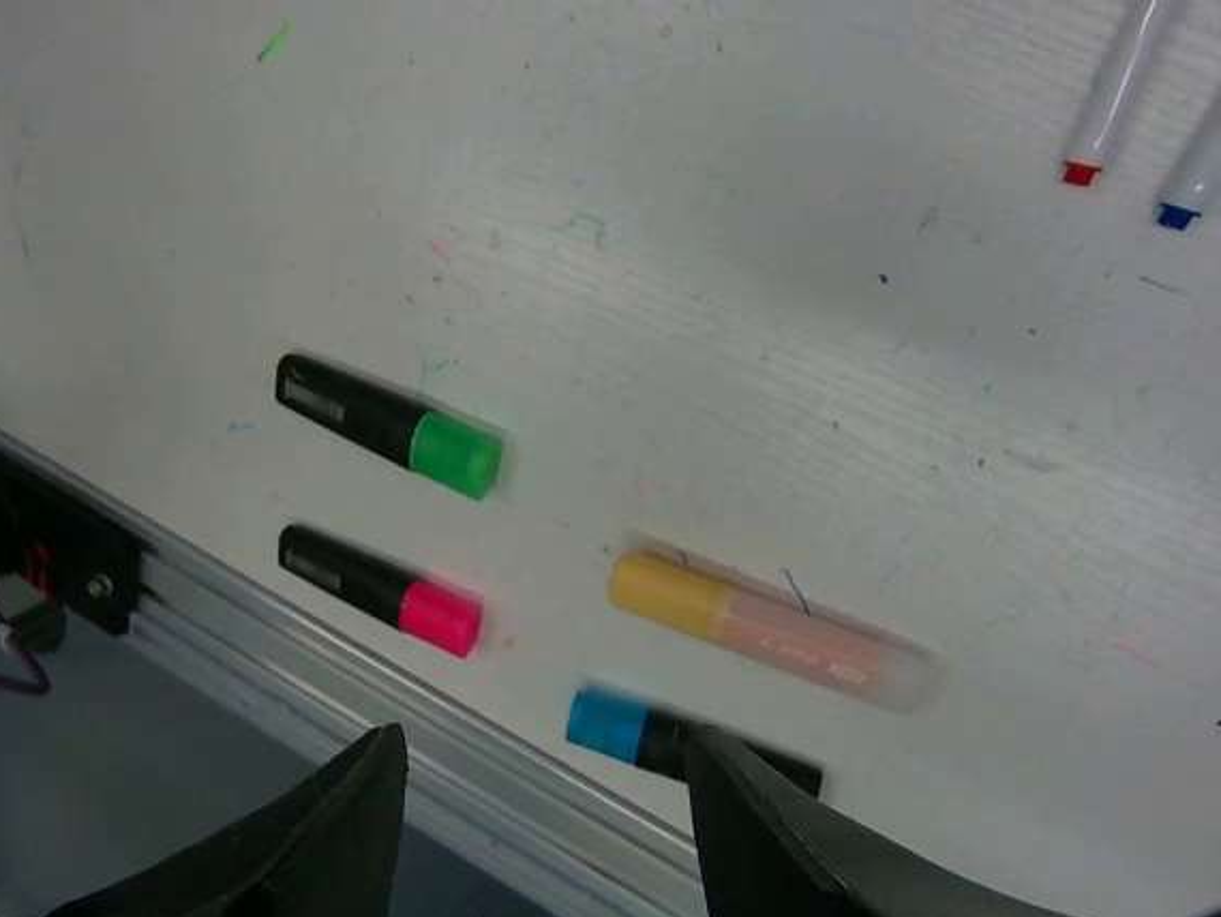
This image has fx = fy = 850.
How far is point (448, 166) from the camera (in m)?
0.297
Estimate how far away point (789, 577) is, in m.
0.312
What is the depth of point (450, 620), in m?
0.368
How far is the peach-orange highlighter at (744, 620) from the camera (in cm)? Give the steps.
True size ≈ 12.5 cm
Edge pixels: (612, 573), (935, 688)
Size in pixels = √((935 - 612)² + (688 - 573)²) = 343 px
Depth = focal length · true size / size in pixels = 850 · 12.5 / 343 = 31.0 cm
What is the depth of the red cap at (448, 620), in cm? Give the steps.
True size ≈ 3.7 cm
Edge pixels: (403, 600), (479, 635)
Size in pixels = √((479 - 403)² + (635 - 600)²) = 84 px
Depth = focal length · true size / size in pixels = 850 · 3.7 / 84 = 37.4 cm
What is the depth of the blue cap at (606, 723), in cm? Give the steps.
True size ≈ 3.0 cm
Edge pixels: (571, 712), (639, 733)
Size in pixels = √((639 - 571)² + (733 - 712)²) = 71 px
Depth = focal length · true size / size in pixels = 850 · 3.0 / 71 = 35.9 cm
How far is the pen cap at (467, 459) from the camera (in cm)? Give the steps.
True size ≈ 3.5 cm
Edge pixels: (415, 435), (496, 473)
Size in pixels = √((496 - 415)² + (473 - 435)²) = 89 px
Depth = focal length · true size / size in pixels = 850 · 3.5 / 89 = 33.4 cm
